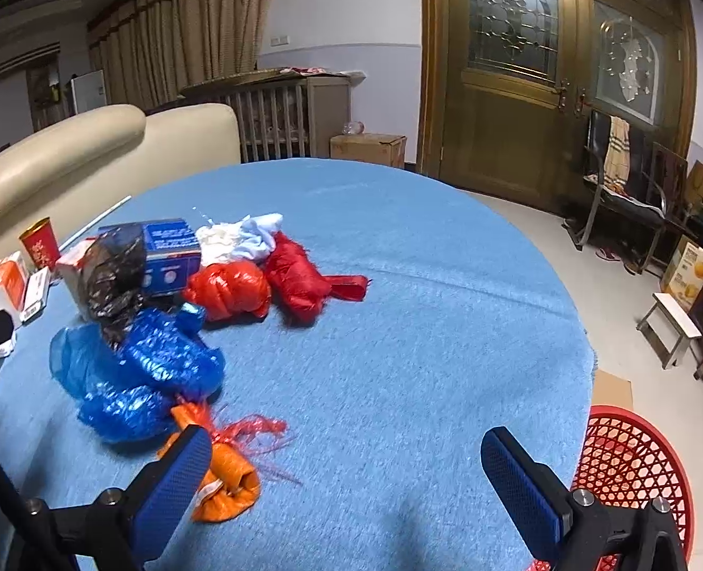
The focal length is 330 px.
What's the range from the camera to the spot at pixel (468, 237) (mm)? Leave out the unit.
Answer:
397
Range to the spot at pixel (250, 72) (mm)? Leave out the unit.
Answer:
1795
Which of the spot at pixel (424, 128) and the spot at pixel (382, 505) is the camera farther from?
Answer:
spot at pixel (424, 128)
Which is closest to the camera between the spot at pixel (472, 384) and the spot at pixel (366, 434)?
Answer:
spot at pixel (366, 434)
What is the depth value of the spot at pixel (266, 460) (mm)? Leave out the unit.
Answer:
167
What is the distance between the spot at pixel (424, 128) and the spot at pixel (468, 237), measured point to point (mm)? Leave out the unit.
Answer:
2255
